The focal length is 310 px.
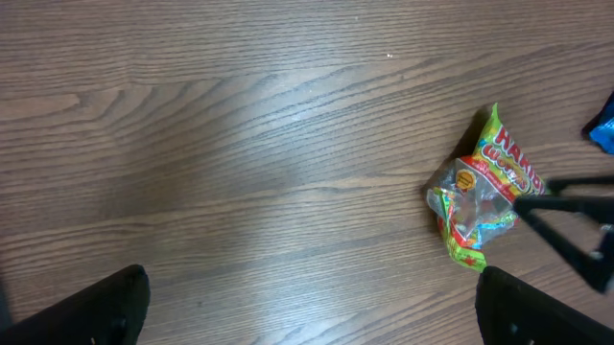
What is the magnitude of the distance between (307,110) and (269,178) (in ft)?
0.270

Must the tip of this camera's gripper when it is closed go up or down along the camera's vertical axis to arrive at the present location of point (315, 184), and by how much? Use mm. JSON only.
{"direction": "up", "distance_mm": 22}

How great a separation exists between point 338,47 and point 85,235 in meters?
0.316

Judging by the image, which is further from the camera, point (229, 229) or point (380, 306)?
point (380, 306)

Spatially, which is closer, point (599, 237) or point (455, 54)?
point (455, 54)

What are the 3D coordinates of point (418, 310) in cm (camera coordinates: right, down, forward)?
(13.7, 17.2, 38.7)

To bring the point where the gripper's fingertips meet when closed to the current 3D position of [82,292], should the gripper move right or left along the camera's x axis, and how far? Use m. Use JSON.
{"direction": "left", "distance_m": 0.054}

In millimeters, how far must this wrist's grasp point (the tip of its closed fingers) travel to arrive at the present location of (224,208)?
246

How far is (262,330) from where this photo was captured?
351mm

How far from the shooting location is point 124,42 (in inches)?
11.34

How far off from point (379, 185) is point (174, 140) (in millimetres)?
224

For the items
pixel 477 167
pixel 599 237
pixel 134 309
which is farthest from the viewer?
pixel 599 237

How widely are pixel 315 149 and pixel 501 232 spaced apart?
0.230 m

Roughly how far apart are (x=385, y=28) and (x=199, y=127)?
0.223m

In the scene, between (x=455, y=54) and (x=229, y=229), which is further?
(x=455, y=54)

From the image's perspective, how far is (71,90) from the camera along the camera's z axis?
285 millimetres

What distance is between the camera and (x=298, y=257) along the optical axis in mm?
348

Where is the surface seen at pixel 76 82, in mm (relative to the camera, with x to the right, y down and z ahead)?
(-215, -84, 285)

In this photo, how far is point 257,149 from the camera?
32.4cm

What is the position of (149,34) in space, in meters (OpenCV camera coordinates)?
(-0.150, -0.131, 0.291)

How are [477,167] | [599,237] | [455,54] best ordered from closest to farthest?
[477,167] < [455,54] < [599,237]

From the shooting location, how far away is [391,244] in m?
0.368

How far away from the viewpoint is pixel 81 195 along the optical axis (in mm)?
297

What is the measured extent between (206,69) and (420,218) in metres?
0.288

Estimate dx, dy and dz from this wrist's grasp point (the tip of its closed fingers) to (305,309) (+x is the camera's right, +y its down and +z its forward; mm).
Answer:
(-3, 122, 262)

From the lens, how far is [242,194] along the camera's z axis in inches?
12.87

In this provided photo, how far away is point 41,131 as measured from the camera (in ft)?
0.932
